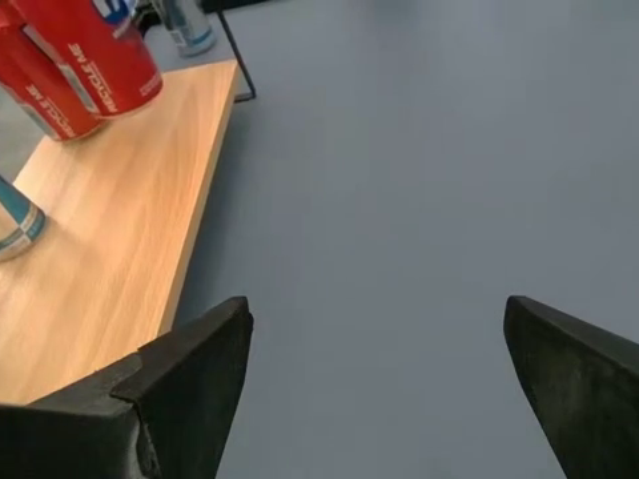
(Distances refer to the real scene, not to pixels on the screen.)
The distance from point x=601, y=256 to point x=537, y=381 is 23.4 centimeters.
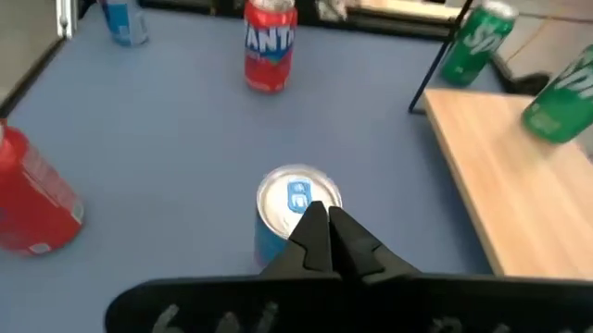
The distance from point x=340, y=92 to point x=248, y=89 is 14.0 centimeters.
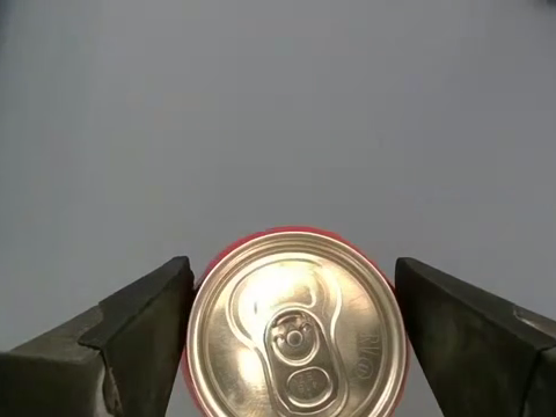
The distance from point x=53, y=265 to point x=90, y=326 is 15.1 centimeters.
